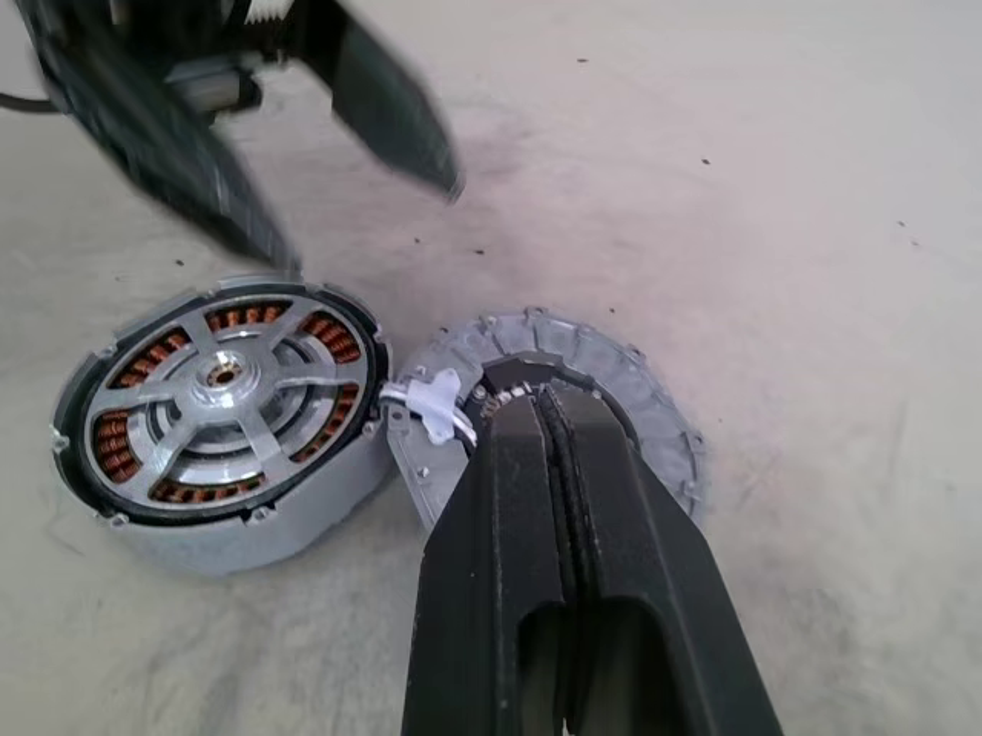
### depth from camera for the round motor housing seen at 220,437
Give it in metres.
Roughly 0.154 m from the viewpoint.

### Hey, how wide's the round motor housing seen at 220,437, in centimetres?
I'd put it at 8.3 cm.

